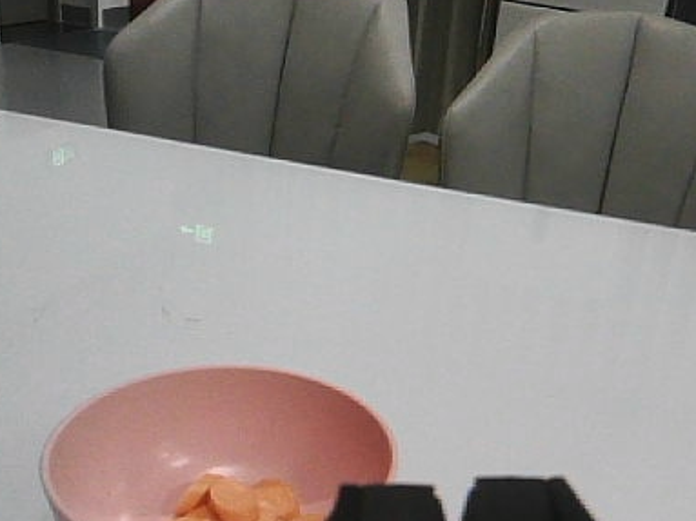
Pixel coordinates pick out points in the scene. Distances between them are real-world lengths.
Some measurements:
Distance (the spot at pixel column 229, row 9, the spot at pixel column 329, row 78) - 19 cm
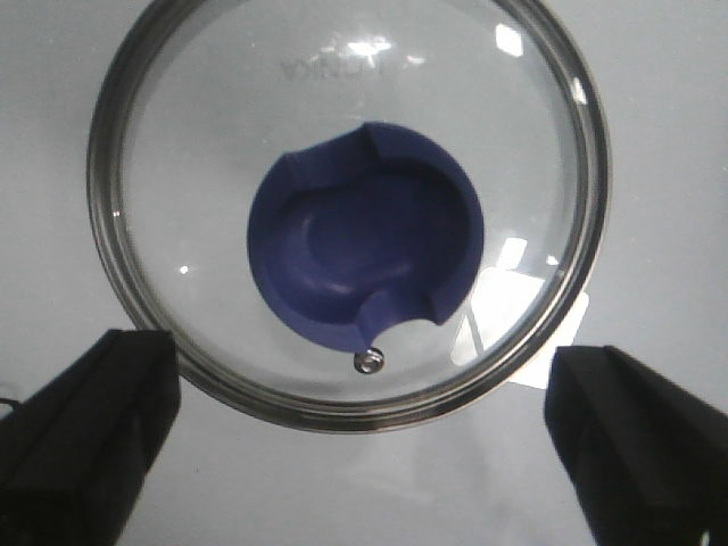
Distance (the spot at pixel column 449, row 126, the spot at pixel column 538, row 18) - 4 cm
